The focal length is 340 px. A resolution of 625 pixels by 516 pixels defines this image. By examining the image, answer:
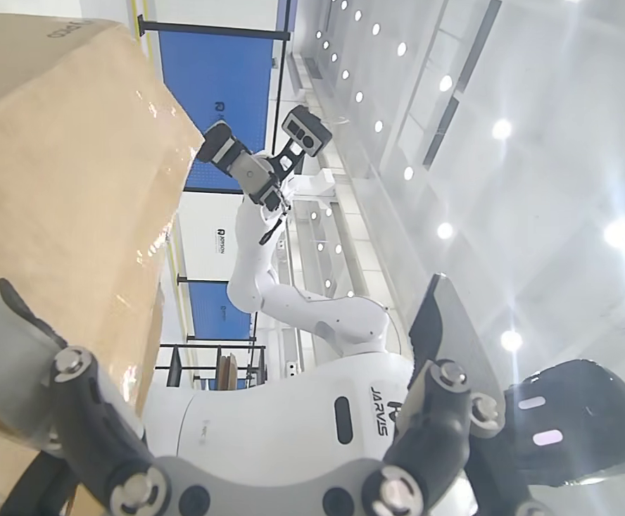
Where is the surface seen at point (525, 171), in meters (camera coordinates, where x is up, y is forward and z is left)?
(0.977, 4.064, -2.399)

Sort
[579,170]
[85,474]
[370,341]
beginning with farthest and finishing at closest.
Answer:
[579,170] > [370,341] > [85,474]

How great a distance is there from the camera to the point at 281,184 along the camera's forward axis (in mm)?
526

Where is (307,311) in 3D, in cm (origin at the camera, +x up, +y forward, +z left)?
(-11.6, 73.2, 1.0)

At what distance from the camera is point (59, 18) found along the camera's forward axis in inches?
9.23

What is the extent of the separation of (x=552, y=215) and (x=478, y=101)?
171.3 centimetres

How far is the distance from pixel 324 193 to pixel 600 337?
15.957 feet

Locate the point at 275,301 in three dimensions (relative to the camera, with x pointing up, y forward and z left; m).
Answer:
(-0.098, 0.752, 0.083)

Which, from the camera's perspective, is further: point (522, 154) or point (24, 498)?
point (522, 154)

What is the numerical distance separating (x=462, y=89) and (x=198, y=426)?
17.540ft

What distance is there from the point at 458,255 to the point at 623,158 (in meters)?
2.139

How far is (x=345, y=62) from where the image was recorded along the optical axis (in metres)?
6.978

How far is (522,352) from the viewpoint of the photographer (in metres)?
4.270

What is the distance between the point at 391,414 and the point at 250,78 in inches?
113.59

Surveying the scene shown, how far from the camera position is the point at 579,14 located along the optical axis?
330.1cm

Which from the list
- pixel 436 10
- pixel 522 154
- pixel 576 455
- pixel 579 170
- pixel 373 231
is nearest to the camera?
pixel 576 455

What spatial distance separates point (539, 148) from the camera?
387.9 cm

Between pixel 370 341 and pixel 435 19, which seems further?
pixel 435 19

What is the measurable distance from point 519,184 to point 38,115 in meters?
4.793

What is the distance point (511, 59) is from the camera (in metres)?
4.022

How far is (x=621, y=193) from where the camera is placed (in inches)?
128.69

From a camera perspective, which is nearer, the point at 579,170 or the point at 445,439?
the point at 445,439

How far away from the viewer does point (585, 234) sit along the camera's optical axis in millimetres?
3589
